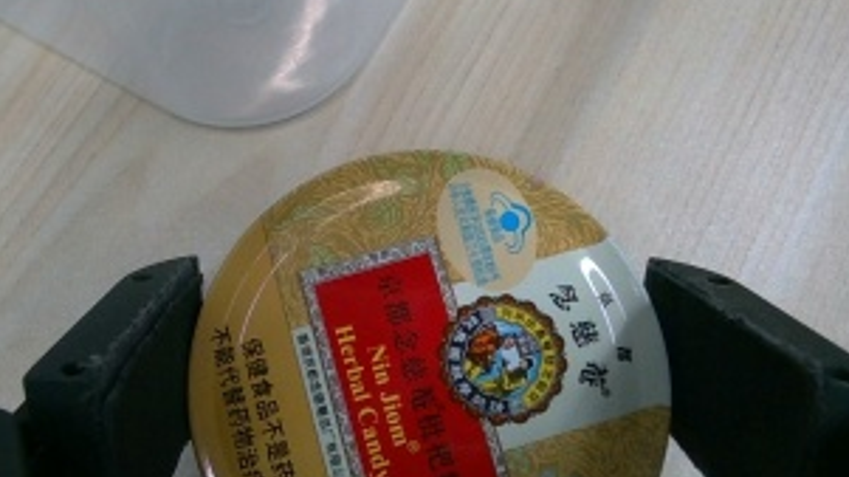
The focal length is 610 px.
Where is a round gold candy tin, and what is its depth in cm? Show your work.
Position in the image: (430, 376)
Opposite edges: (190, 372), (667, 372)
Size in pixels = 667 - 190 = 477 px
Real size ≈ 6.2 cm
Distance from the camera = focal length × real size / size in pixels = 610 × 6.2 / 477 = 7.9 cm
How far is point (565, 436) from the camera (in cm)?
7.7
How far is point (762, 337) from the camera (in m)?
0.071
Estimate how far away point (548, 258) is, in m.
0.080
